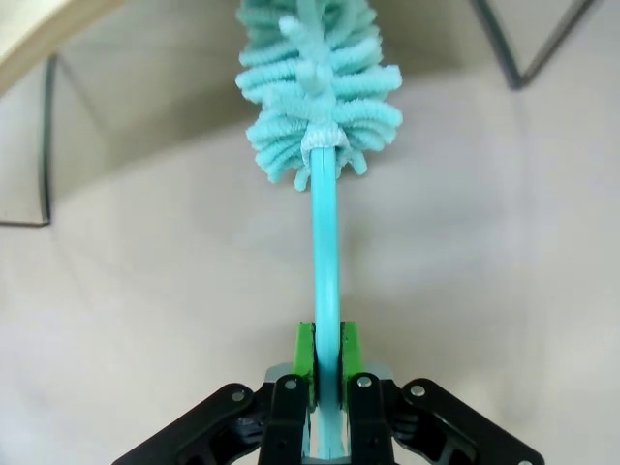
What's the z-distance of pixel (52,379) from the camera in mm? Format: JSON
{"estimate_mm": 272}
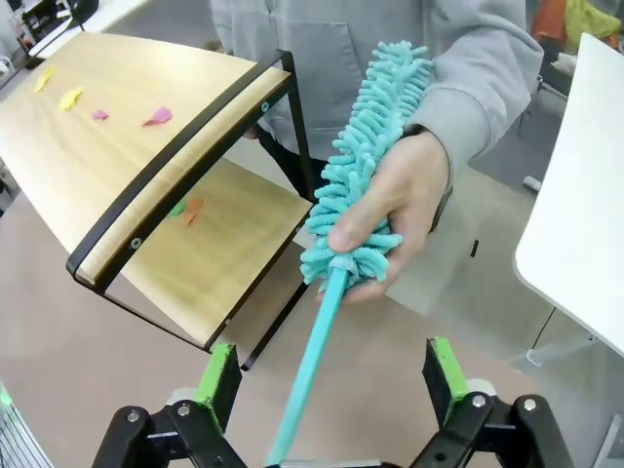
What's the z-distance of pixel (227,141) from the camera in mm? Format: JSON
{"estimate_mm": 227}
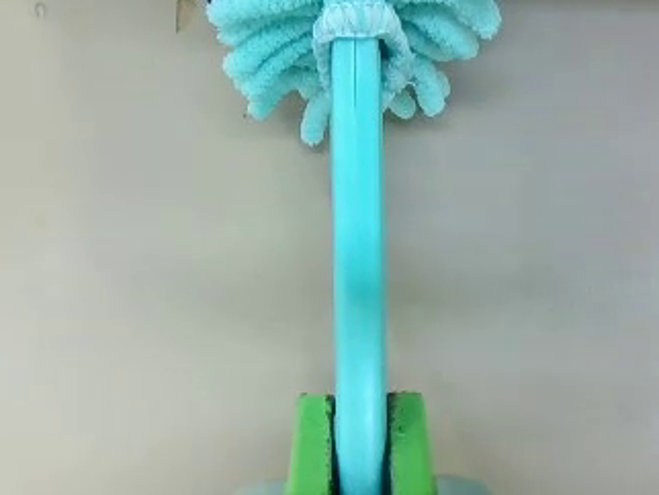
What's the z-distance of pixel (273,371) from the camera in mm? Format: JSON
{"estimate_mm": 224}
